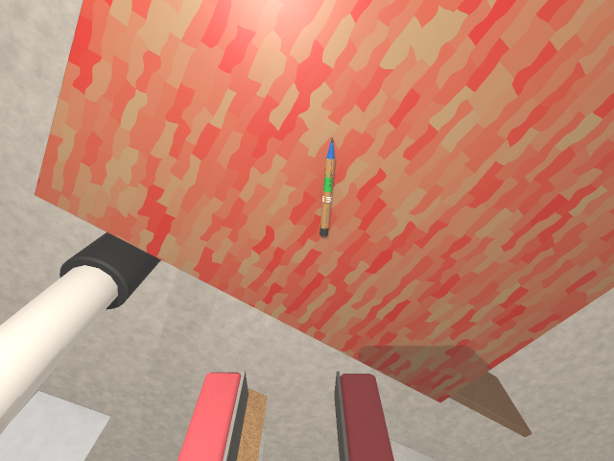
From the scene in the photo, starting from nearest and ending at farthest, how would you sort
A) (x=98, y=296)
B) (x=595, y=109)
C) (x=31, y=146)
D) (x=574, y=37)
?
(x=574, y=37)
(x=595, y=109)
(x=98, y=296)
(x=31, y=146)

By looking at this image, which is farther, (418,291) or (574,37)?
(418,291)

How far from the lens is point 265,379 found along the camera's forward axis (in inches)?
73.41

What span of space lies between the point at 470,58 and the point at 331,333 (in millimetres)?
388

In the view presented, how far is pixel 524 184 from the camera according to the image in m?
0.332

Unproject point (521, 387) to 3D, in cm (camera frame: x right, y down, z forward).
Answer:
(138.6, 101.4, 184.6)

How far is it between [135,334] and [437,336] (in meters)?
1.813

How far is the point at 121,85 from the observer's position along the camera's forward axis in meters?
0.293

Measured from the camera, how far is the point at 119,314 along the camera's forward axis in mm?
1631

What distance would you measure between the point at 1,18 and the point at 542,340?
9.436ft

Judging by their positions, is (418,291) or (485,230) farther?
(418,291)

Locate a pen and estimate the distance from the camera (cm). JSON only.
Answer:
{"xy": [327, 190], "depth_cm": 32.9}

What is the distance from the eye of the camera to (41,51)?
104.8 cm

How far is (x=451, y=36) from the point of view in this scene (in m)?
0.268

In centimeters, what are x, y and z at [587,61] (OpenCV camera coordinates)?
(27.1, -16.2, 27.5)

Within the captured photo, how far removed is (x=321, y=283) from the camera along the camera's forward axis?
40.3cm

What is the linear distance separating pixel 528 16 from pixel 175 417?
265.6 centimetres

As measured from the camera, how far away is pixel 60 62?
1063mm
